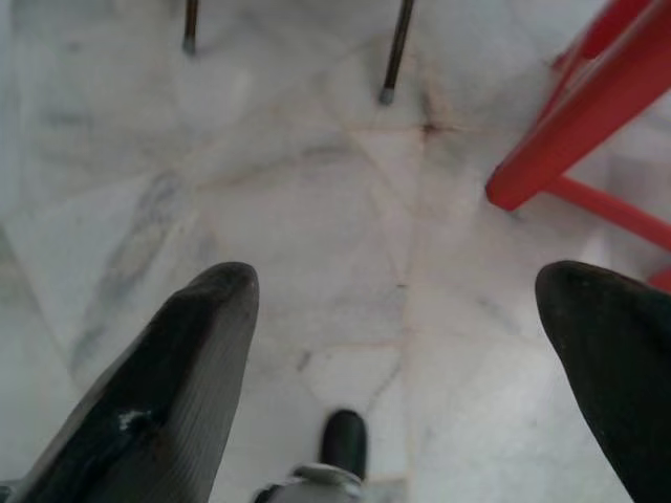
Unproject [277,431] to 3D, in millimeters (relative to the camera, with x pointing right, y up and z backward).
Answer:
(-86, -290, -653)

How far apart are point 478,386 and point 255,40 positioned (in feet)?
2.516

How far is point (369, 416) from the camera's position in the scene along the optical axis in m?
0.649

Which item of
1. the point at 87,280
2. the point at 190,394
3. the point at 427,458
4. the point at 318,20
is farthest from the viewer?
the point at 318,20

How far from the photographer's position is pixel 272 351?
679mm

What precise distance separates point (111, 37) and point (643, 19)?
89.5 cm

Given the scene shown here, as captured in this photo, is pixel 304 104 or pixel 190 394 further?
pixel 304 104

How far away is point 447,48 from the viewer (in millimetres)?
821

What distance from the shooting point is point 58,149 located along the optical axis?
2.689ft

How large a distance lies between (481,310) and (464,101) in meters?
0.392

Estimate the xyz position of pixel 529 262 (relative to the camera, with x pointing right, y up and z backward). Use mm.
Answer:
(332, -30, -706)

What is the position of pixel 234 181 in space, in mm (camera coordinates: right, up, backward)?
(-179, 115, -770)

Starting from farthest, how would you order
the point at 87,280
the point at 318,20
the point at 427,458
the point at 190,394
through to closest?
1. the point at 318,20
2. the point at 87,280
3. the point at 427,458
4. the point at 190,394

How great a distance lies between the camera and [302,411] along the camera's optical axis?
0.656 metres

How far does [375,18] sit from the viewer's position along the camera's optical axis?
0.846m

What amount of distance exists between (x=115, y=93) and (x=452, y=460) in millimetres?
895

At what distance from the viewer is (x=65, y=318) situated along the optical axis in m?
0.724

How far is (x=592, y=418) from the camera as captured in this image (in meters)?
0.082

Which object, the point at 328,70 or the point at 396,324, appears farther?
the point at 328,70

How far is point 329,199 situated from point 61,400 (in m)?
0.559

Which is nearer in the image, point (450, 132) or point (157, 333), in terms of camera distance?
point (157, 333)

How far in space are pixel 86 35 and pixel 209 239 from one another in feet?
1.704

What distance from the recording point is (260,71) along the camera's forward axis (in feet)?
2.748
